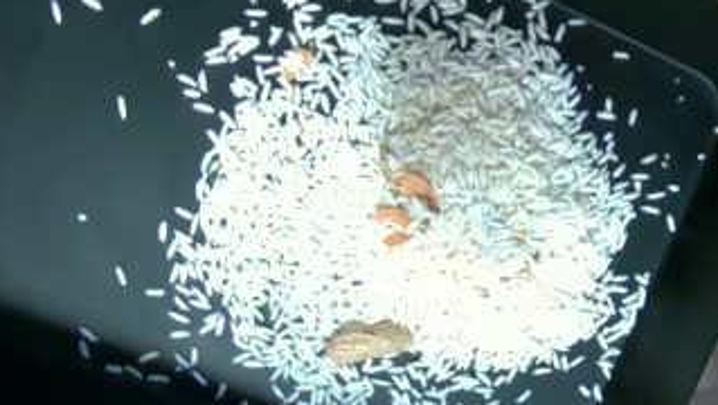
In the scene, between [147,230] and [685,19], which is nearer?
[685,19]

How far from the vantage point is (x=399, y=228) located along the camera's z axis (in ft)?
0.77

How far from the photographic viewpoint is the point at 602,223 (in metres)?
0.23

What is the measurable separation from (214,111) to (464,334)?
106 mm

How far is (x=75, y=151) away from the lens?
244 millimetres

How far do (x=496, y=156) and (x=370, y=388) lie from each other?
3.43 inches

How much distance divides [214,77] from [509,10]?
95 mm

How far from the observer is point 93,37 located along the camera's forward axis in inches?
9.51

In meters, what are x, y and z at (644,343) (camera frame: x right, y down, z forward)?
(0.097, 0.047, 0.233)

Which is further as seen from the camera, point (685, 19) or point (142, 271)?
point (142, 271)

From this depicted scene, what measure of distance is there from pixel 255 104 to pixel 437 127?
0.187 ft

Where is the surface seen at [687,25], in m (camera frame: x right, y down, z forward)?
(0.099, -0.054, 0.211)

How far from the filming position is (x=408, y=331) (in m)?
0.24

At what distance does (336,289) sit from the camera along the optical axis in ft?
0.79

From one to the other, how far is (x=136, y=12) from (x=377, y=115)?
0.257 feet

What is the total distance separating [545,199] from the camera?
231 millimetres

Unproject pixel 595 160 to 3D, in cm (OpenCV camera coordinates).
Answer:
(7.8, -1.4, 23.5)

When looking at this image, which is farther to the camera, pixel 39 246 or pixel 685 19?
pixel 39 246

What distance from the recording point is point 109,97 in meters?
0.24

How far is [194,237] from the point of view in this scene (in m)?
0.24

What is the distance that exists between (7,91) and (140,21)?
45 mm
